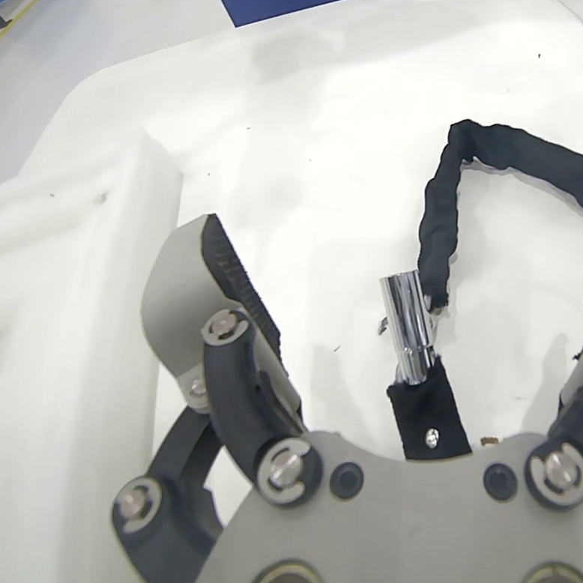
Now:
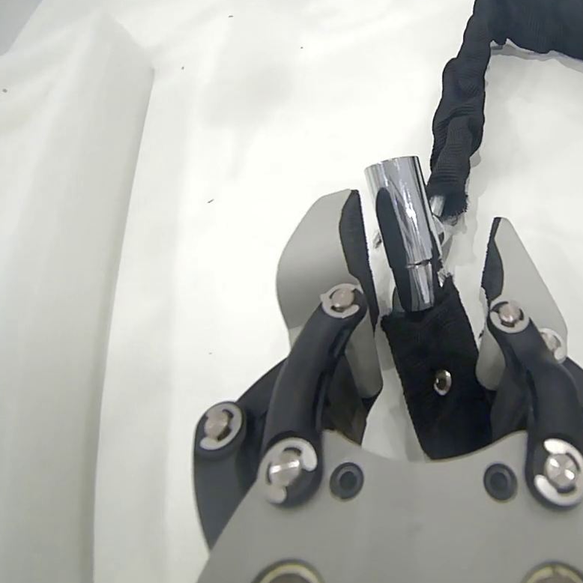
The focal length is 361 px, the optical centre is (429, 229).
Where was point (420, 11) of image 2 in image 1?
[406, 130]
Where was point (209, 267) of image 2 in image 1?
hidden
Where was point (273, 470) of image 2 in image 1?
on the gripper
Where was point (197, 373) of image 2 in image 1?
hidden
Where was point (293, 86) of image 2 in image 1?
[304, 194]
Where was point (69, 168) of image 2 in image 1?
[124, 271]
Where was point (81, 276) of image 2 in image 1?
[134, 363]
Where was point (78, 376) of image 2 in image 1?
[134, 448]
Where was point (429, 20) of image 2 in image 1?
[413, 138]
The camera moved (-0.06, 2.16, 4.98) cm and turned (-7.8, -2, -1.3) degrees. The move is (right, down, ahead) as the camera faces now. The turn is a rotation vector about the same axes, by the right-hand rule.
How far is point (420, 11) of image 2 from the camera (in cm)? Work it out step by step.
In image 1: (406, 130)
Lens distortion: small
With the camera's turn undone = (406, 130) rotated by (7.8, 2, 1.3) degrees = (421, 75)
Disparity in y = 75 - 11 = 64 px
Pixels from centre = 75 - 229 = -154 px
Depth = (focal length × move down - pixels from centre × move ahead) / disparity = (361 × 2.16 - (-154) × 4.98) / 64 = (779.76 - (-766.92)) / 64 = 1546.68 / 64 = 24.2 cm
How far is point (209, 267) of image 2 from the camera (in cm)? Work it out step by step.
In image 1: hidden, so can't triangulate
Depth ≈ 16.1 cm
